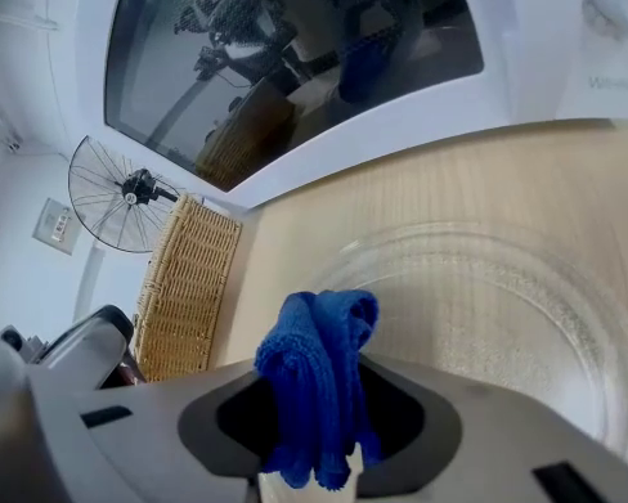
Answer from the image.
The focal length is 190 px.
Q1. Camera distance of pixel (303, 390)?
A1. 7.3 cm.

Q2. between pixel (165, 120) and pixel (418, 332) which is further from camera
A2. Pixel (165, 120).

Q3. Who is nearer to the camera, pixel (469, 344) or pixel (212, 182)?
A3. Pixel (469, 344).

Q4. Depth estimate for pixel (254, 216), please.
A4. 28.5 cm.

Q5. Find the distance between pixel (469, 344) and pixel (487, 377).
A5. 1.9 cm.

